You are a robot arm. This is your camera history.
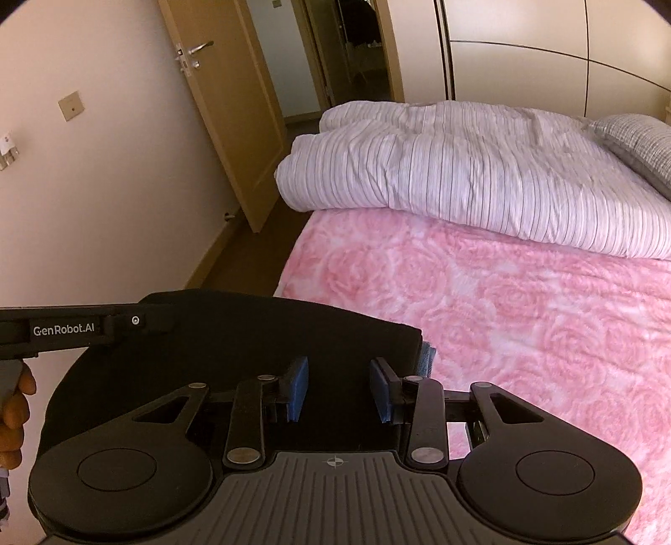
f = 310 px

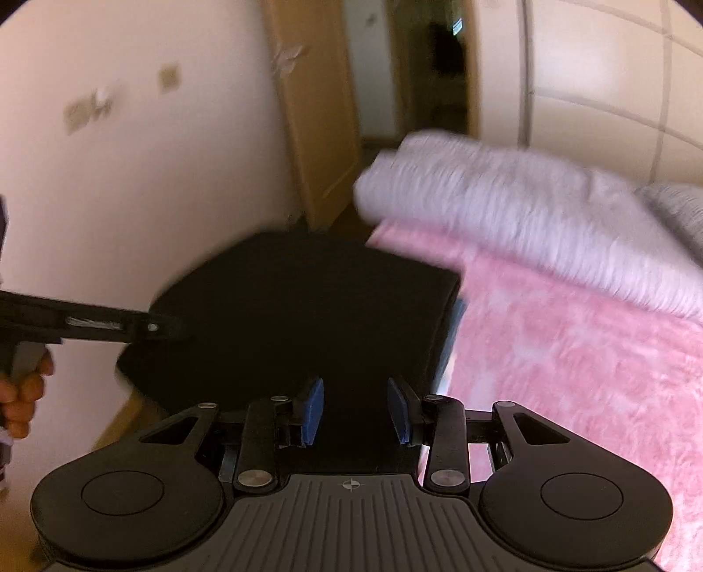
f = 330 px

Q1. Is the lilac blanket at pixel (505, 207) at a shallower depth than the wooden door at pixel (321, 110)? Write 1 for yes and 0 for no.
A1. 1

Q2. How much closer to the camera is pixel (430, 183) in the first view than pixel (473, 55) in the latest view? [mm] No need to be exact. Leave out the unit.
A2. 853

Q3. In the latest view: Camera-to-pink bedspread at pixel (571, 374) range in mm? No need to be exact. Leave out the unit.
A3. 452

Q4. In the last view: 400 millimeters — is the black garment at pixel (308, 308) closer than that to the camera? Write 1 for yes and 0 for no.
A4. 1

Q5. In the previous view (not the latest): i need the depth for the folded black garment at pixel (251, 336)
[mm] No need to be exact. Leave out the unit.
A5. 158

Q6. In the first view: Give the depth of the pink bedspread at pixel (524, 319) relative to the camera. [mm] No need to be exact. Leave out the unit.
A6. 420

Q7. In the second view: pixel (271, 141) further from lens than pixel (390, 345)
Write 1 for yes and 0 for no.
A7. 1

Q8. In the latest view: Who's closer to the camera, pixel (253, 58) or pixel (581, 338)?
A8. pixel (581, 338)

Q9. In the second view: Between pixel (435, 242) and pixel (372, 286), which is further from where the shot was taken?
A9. pixel (435, 242)

